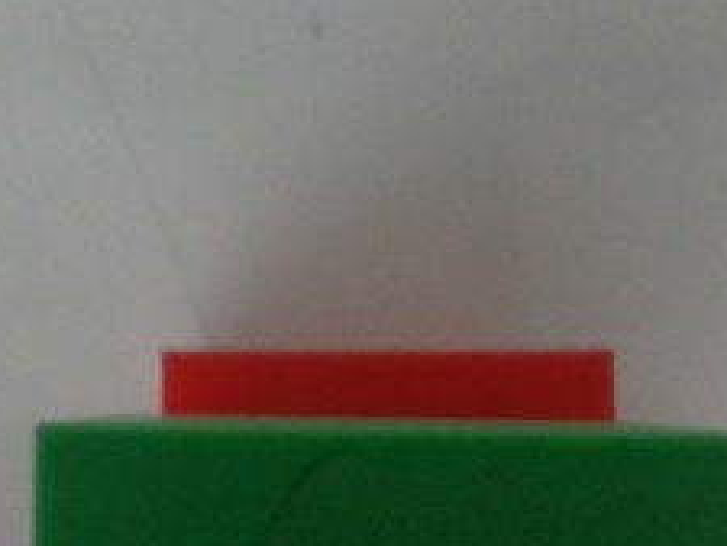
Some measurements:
nearest to cam (the surface at (718, 40)|the surface at (156, 447)):
the surface at (156, 447)
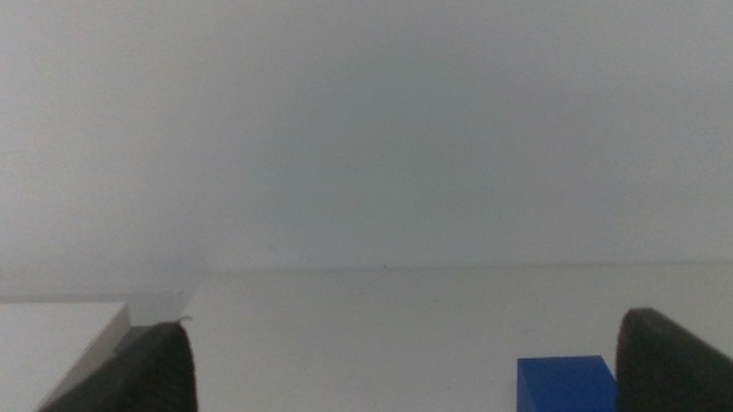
nearest to cam (the blue cube @ (565, 406)|the surface at (75, 88)):
the blue cube @ (565, 406)
